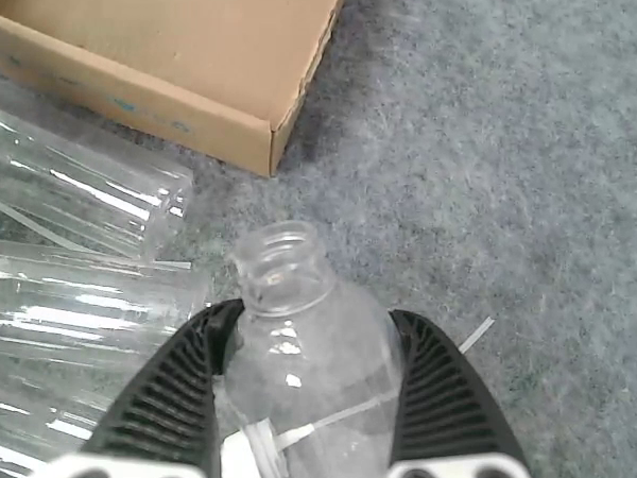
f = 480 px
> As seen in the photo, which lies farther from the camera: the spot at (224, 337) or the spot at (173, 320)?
the spot at (173, 320)
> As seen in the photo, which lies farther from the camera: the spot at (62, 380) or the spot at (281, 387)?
the spot at (62, 380)
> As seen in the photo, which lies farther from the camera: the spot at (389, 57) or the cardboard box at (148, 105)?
the spot at (389, 57)
